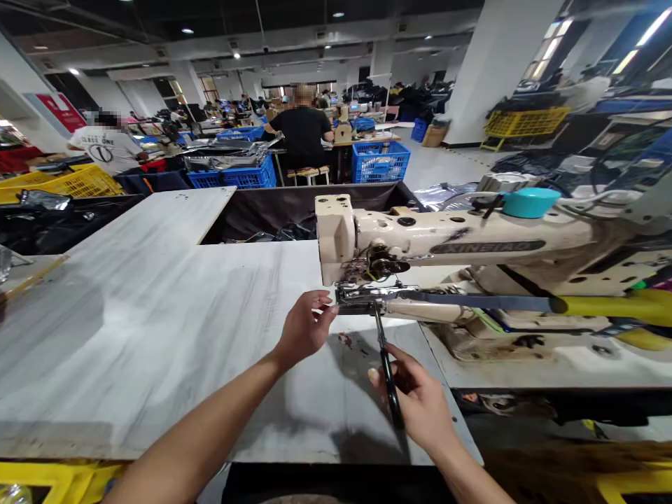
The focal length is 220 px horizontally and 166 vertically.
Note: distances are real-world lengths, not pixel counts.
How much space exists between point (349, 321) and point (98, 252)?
3.523ft

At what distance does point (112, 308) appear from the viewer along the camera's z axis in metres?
0.56

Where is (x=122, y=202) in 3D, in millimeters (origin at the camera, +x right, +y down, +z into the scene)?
(-1481, -459, 1315)

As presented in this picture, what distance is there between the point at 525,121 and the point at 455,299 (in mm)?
4970

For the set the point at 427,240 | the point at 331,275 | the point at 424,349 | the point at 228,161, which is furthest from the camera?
the point at 228,161

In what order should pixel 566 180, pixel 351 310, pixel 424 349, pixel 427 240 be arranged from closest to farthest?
pixel 427 240 < pixel 351 310 < pixel 424 349 < pixel 566 180

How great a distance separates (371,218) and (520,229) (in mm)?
161

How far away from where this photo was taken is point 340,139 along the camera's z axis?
7.227 ft

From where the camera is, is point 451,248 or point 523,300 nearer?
point 451,248

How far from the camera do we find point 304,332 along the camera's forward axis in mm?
323

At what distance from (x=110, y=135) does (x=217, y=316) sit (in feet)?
8.04

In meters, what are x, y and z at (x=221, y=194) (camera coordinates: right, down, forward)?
(-0.747, -0.495, 1.325)

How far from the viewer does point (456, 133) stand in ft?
13.70

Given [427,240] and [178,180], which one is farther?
[178,180]

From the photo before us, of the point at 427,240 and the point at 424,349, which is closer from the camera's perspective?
the point at 427,240

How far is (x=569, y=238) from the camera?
275 mm

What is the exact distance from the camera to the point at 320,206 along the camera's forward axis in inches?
9.81

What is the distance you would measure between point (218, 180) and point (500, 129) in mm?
4570

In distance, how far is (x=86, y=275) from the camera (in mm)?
661

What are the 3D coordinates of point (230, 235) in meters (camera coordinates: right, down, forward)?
(-0.919, -0.195, 1.775)

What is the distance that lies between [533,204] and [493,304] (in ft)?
0.66

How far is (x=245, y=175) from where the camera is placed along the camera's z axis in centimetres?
167.3

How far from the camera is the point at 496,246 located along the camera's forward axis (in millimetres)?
277
